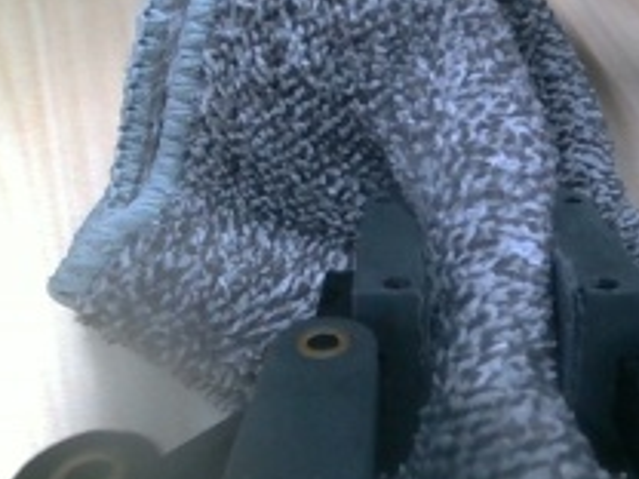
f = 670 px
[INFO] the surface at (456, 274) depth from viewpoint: 0.076 meters
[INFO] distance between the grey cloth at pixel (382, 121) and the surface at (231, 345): 0.034 meters
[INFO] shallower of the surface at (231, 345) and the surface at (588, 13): the surface at (231, 345)
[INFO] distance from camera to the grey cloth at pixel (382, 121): 0.086 meters
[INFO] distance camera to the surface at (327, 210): 0.090 meters
